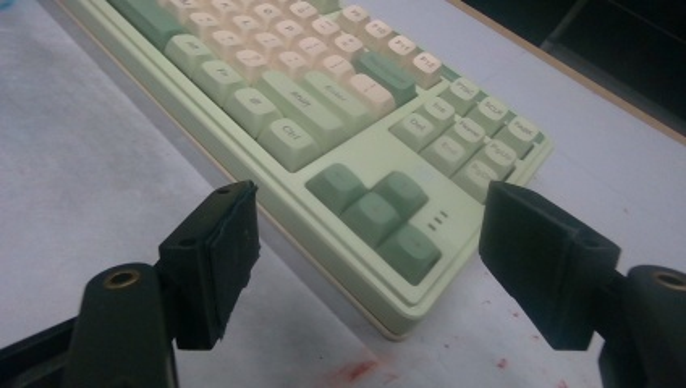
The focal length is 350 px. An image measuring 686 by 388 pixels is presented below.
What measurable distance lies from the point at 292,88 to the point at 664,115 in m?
1.64

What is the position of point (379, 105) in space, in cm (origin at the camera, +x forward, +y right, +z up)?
(17.3, 2.0, 4.4)

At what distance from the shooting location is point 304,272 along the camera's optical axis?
0.14 metres

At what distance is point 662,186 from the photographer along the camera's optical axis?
0.27 metres

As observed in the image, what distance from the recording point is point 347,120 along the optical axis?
16.2 cm

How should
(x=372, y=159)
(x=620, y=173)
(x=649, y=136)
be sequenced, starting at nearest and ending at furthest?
1. (x=372, y=159)
2. (x=620, y=173)
3. (x=649, y=136)

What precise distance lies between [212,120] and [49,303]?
8.7cm

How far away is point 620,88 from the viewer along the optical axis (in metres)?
1.31

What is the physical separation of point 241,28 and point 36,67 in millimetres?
100

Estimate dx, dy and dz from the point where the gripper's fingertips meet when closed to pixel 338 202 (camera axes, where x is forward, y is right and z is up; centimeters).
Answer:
(2.4, -0.9, 0.0)

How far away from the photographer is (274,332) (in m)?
0.12

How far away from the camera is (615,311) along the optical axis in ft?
0.20

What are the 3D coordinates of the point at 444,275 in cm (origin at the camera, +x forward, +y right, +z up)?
(13.2, 4.0, -3.1)

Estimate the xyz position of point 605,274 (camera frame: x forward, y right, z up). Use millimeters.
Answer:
(66, 51, -15)

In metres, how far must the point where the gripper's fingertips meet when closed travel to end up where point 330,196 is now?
0.03

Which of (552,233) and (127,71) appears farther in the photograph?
(127,71)

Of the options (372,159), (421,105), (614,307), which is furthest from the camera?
(421,105)

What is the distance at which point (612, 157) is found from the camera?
10.76 inches

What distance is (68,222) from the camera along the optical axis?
0.13 m

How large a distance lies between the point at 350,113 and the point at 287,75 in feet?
0.13

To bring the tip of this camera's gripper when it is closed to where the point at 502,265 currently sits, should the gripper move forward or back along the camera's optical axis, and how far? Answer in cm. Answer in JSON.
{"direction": "back", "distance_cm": 2.1}

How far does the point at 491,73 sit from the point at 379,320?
0.26 metres

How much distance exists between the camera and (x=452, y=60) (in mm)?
302

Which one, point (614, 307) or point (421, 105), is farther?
point (421, 105)

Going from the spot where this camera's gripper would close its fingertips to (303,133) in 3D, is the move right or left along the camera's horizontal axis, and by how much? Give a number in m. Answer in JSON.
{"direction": "left", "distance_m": 0.024}

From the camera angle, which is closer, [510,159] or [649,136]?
[510,159]
